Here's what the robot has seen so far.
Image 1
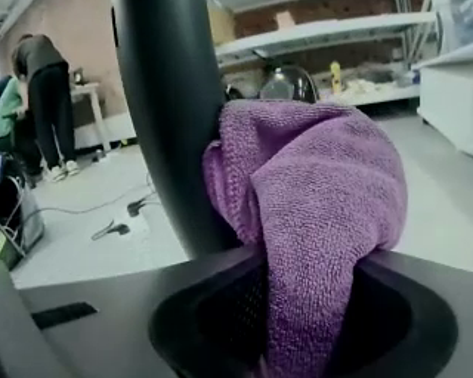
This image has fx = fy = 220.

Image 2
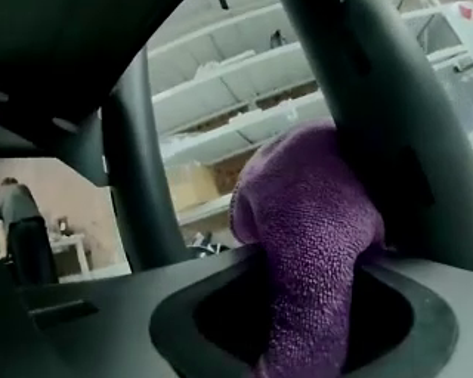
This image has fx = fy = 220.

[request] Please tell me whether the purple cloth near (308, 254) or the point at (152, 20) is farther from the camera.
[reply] The point at (152, 20).
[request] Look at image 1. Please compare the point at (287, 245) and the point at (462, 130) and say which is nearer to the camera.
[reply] The point at (287, 245).
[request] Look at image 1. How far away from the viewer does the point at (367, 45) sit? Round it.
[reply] 132 cm.
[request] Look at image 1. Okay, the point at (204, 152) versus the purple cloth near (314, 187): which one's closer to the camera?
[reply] The purple cloth near (314, 187).
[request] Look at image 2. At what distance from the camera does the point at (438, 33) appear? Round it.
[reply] 114 cm.
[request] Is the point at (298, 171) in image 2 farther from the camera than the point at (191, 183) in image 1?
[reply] No.
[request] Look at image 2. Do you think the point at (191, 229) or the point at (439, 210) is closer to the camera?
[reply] The point at (439, 210).
